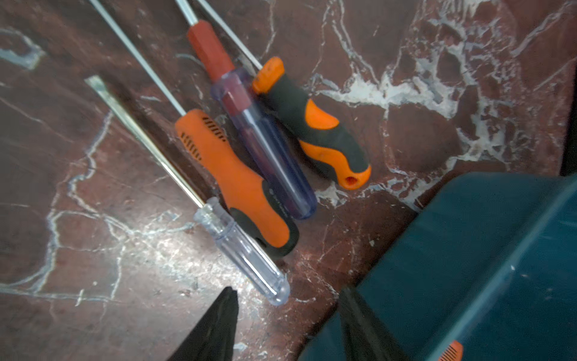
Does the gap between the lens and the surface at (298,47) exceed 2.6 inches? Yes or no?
Yes.
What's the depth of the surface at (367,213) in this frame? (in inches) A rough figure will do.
6 inches.
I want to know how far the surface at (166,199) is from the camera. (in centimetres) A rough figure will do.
11 centimetres.
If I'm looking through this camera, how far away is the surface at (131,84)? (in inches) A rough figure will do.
4 inches.
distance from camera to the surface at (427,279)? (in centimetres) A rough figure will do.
11 centimetres.
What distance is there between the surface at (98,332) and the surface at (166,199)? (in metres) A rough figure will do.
0.08 metres.
